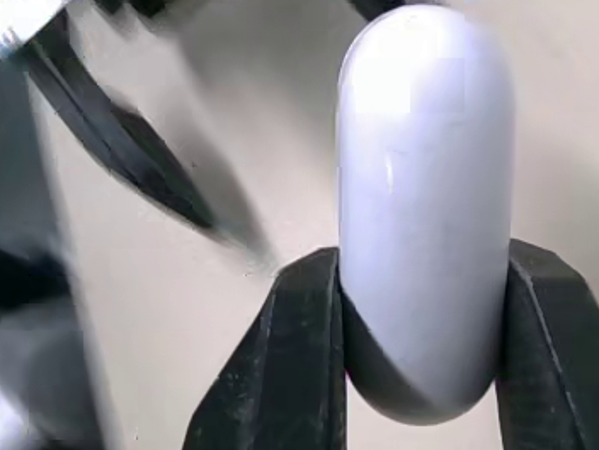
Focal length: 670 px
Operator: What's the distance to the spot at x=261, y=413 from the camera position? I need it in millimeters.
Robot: 64 mm
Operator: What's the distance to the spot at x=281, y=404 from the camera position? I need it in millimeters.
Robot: 64 mm
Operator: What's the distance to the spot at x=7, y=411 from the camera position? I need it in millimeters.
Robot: 382 mm
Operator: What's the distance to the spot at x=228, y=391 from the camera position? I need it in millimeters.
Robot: 67 mm
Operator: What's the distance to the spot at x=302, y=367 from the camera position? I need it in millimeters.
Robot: 68 mm
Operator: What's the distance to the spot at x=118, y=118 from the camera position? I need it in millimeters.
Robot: 183 mm
